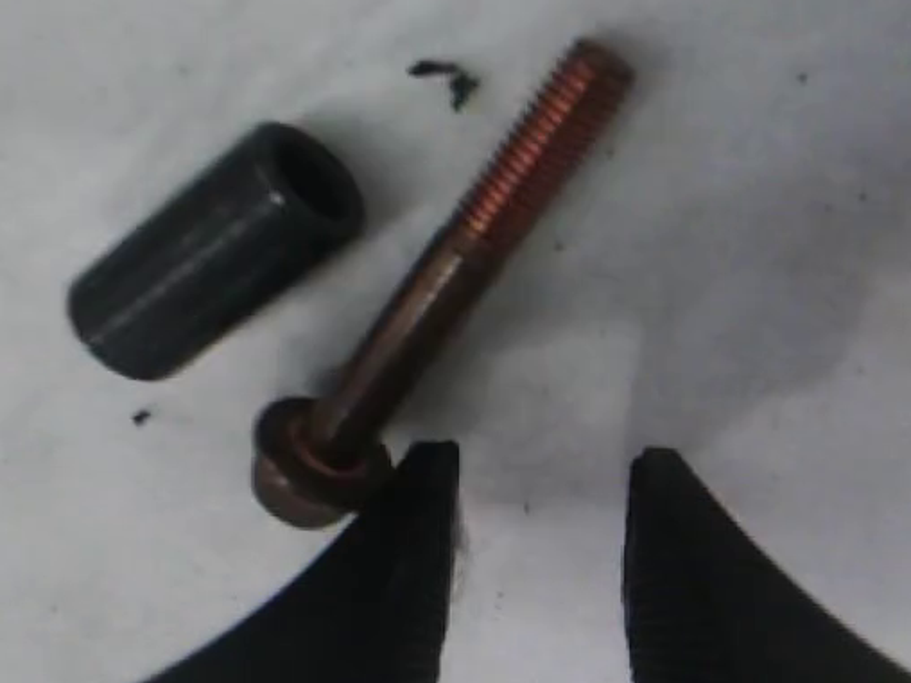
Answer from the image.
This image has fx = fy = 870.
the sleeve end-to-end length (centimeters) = 4
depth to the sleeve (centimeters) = 10
